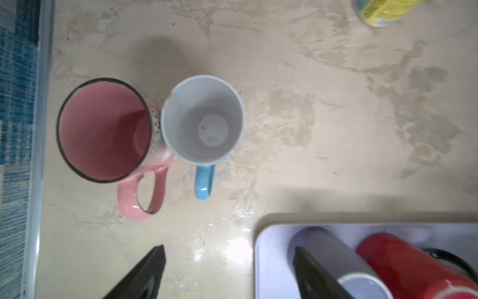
Which way would a fan aimed from the red mug located at (415, 276) at the handle located at (132, 210) push the air, right or left as seen by the camera?
left
Relative to the red mug located at (415, 276), is steering to the left a move away from or toward it?
away from
Hit the handle located at (132, 210) sideways toward the farthest side edge of the frame. Which way is that, right or left?
right
